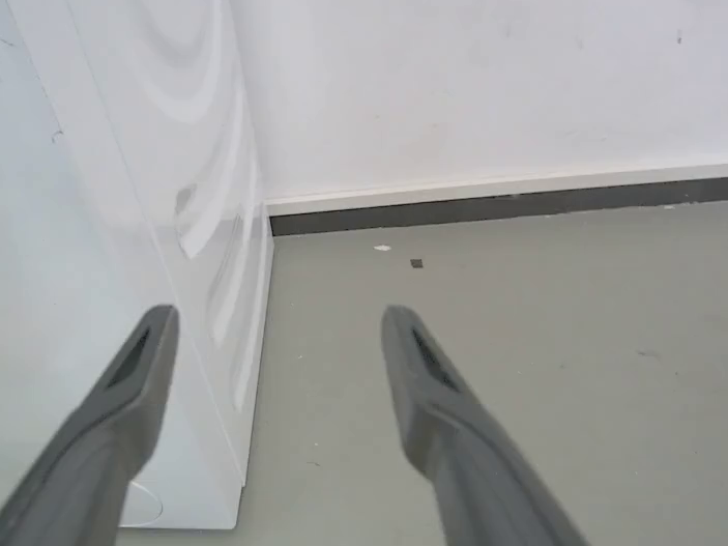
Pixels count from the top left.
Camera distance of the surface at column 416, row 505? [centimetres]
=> I'd estimate 50.8 centimetres.
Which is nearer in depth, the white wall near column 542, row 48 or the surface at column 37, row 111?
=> The surface at column 37, row 111, by the look of it.
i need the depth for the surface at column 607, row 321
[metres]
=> Depth: 0.692 metres.
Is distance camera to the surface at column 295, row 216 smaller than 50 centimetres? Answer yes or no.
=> no
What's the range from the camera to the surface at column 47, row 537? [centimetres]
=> The camera is 5.5 centimetres from the surface at column 47, row 537.
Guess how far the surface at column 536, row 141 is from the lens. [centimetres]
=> Close to 79.2 centimetres.
